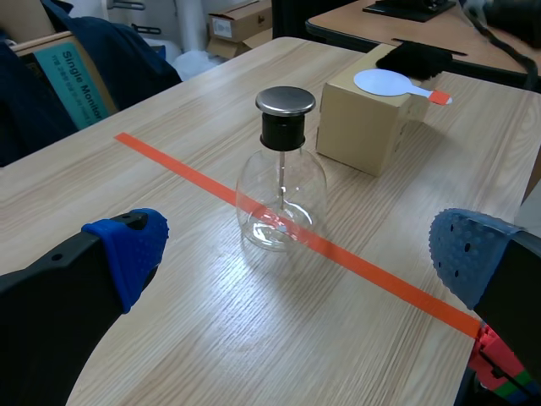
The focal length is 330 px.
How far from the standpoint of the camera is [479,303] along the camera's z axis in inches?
3.52

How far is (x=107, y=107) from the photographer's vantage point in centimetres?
60.3

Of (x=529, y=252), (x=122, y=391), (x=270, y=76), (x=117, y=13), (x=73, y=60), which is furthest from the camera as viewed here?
(x=117, y=13)

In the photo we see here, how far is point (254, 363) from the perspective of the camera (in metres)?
0.272

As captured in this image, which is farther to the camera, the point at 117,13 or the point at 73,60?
the point at 117,13

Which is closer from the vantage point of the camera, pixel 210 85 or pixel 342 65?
pixel 210 85

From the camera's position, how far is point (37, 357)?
0.065 m

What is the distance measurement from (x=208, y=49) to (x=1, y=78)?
2.246m

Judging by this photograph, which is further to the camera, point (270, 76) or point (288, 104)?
point (270, 76)

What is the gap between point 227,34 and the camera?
7.513 ft

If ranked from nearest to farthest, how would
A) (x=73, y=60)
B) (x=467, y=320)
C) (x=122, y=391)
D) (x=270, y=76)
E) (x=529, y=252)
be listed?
(x=529, y=252), (x=122, y=391), (x=467, y=320), (x=73, y=60), (x=270, y=76)

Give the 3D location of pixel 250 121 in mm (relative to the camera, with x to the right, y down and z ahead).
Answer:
(-37, -141, 529)

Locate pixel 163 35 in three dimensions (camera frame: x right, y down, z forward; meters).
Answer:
(-0.862, -1.365, 2.584)

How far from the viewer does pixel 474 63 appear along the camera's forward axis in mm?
695

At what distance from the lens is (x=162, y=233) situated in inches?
4.17

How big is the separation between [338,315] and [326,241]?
0.086m

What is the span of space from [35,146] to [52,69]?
0.126 meters

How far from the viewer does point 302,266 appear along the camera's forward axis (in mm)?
338

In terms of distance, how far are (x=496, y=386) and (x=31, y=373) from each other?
0.340 m

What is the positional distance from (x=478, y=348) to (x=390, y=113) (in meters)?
0.248

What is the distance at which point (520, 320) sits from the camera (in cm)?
7.8

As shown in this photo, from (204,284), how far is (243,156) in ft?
0.674

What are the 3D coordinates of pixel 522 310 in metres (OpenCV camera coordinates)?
(0.059, 0.024, 0.077)
